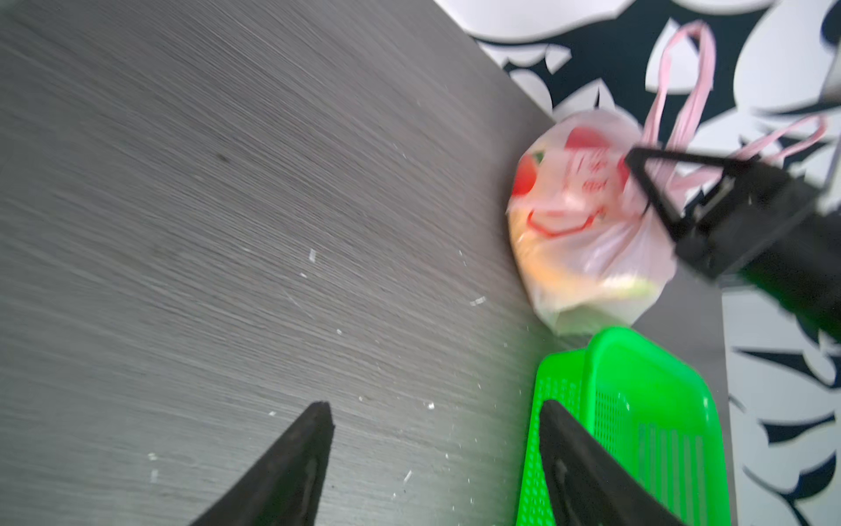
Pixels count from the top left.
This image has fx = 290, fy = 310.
Is 19 cm more than the distance from the fingertips to the fruit located at (559, 277)?
[A] Yes
[B] No
B

